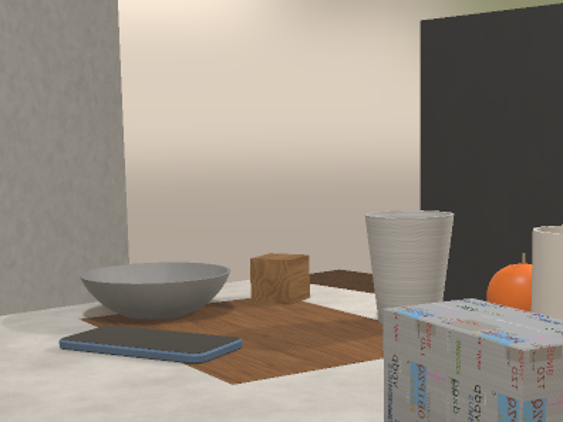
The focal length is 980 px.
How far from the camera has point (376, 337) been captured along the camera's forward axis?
84.6cm

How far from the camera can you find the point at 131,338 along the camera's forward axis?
0.822 metres

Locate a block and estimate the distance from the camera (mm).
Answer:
(280, 279), 1017 mm

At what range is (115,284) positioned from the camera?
0.914m

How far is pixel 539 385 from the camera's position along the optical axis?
1.509 ft

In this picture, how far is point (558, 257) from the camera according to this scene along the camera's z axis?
2.409 ft

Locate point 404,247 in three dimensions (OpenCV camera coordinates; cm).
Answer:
(11.0, 3.3, 87.3)

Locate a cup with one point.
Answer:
(408, 256)

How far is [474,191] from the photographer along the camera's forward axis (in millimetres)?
1337

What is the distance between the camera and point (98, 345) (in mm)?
804

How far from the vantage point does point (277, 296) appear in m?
1.020
